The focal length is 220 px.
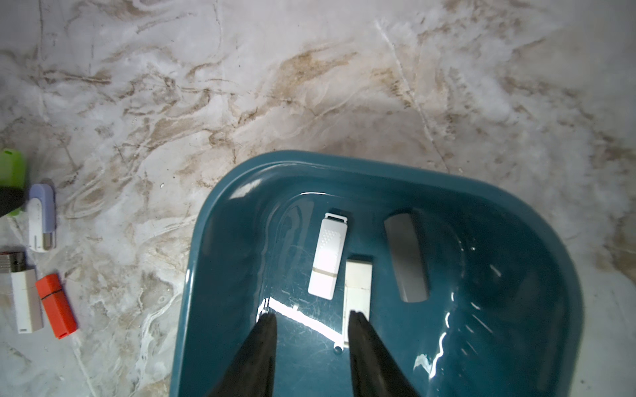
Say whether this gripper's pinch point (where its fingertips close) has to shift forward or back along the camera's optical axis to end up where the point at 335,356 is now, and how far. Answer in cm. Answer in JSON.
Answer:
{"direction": "forward", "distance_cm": 6.6}

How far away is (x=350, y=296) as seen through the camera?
0.497 feet

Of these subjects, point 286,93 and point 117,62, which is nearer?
point 286,93

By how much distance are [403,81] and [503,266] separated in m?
0.119

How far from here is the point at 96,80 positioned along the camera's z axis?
0.198 metres

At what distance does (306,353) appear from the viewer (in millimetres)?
165

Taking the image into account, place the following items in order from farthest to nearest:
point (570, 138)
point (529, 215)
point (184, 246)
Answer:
point (184, 246), point (570, 138), point (529, 215)

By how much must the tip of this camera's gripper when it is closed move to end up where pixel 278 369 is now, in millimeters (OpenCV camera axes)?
(-27, 71, 74)

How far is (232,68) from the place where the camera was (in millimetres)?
174

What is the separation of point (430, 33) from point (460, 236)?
126 millimetres

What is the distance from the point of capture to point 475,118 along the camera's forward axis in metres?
0.144

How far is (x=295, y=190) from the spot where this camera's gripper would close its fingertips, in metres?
0.084

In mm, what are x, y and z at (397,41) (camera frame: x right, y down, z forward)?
(57, -99, 152)

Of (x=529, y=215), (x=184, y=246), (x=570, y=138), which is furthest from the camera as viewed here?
(x=184, y=246)

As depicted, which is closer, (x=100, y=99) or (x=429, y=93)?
(x=429, y=93)

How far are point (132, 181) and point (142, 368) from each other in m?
0.155

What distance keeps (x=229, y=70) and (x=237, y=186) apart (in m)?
0.115

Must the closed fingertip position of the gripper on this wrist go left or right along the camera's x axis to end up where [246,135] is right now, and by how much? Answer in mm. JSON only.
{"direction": "left", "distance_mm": 53}

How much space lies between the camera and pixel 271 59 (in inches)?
6.61

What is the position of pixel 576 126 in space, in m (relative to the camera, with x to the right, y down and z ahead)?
(0.159, -0.040, 0.135)

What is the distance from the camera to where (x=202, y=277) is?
0.378 ft

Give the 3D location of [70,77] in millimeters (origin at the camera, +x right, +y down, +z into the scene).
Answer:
(-222, -102, 203)

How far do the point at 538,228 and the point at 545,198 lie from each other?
0.274 feet

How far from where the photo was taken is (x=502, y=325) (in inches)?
4.66

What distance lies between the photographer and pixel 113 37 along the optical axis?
0.193m

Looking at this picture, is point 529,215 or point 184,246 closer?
point 529,215

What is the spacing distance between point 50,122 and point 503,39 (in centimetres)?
37.4
